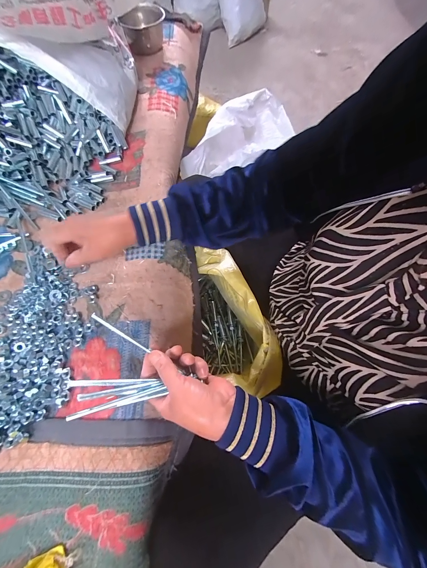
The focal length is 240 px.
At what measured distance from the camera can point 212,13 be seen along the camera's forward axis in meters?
1.69

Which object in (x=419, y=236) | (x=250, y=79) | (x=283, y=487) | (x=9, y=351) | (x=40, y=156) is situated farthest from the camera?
(x=250, y=79)

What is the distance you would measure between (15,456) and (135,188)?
43.3 cm

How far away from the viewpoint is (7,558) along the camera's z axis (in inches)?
10.03

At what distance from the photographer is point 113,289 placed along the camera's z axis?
38.2cm

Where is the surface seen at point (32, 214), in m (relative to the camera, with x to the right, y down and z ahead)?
(-0.327, -0.126, 0.439)

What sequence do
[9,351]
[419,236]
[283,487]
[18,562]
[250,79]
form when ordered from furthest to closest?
1. [250,79]
2. [9,351]
3. [18,562]
4. [283,487]
5. [419,236]

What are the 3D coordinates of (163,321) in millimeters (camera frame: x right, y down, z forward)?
(-75, 57, 363)

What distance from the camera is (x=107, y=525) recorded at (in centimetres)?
25.4

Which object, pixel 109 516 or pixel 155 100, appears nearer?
pixel 109 516

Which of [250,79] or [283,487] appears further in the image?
[250,79]

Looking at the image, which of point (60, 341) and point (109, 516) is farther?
point (60, 341)

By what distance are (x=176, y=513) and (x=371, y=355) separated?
31.9 cm

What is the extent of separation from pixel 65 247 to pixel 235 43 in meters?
2.16

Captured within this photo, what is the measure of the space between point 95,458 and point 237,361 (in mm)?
305

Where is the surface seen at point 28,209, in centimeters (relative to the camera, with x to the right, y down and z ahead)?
(-34.4, -13.9, 45.2)

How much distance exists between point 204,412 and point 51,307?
11.03 inches

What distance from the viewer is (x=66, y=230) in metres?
0.32

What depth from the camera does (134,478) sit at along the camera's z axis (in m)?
0.28

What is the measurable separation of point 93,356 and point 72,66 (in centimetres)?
53.3

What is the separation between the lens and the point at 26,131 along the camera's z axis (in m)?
0.48

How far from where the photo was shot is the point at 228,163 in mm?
578

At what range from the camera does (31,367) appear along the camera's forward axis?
12.87 inches
